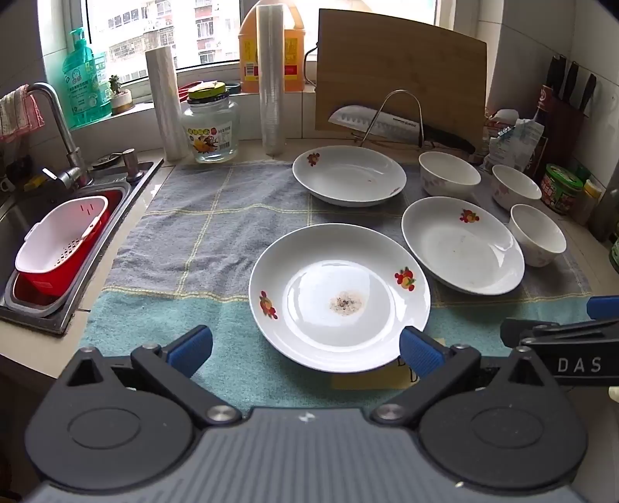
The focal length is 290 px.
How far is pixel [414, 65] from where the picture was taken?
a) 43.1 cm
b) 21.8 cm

a

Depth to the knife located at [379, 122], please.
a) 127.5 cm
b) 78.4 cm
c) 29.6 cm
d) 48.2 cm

d

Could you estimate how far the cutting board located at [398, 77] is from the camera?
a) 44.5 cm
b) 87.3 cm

a

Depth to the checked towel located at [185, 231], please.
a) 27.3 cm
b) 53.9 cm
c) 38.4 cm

c

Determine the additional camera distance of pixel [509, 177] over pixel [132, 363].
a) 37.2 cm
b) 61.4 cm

a

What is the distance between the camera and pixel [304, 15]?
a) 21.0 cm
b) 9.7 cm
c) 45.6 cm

c

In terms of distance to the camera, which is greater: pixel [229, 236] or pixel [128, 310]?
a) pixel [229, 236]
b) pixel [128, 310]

a

